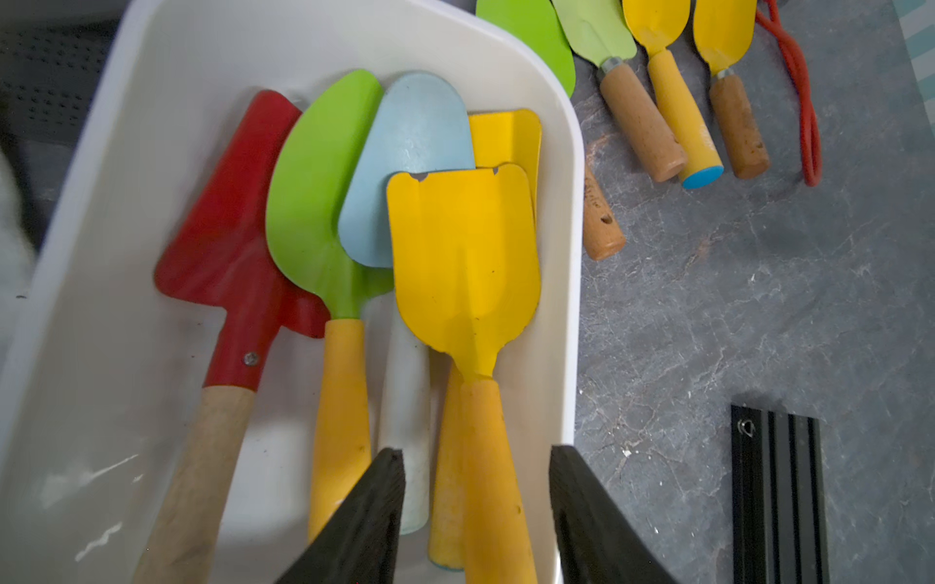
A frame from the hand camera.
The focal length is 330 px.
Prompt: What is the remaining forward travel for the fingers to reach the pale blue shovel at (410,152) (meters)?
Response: 0.103 meters or so.

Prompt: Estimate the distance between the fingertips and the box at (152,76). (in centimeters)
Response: Around 14.8 centimeters to the box at (152,76).

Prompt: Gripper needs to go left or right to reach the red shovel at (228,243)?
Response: Left, that's it.

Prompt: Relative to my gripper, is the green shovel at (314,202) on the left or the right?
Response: It's left for the green shovel at (314,202).

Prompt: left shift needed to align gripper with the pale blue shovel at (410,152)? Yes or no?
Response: Yes.

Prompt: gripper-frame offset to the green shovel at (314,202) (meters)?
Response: The TCP reaches the green shovel at (314,202) after a tool-frame translation of 0.071 meters to the left, 0.052 meters up and 0.085 meters forward.

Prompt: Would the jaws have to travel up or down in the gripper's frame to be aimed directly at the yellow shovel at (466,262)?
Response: In gripper coordinates, the vertical direction toward the yellow shovel at (466,262) is up.

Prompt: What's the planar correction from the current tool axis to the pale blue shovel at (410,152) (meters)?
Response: It's 0.029 meters to the left and 0.070 meters up.

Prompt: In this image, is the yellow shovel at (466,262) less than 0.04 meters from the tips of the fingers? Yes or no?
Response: No.

